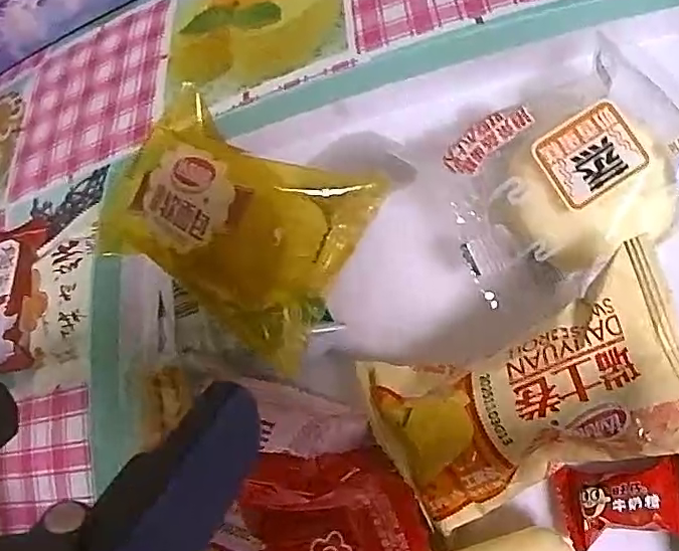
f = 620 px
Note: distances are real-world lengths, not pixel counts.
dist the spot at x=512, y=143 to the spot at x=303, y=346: 3.6 inches
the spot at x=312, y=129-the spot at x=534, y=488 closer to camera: the spot at x=534, y=488
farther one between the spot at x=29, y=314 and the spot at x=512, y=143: the spot at x=29, y=314
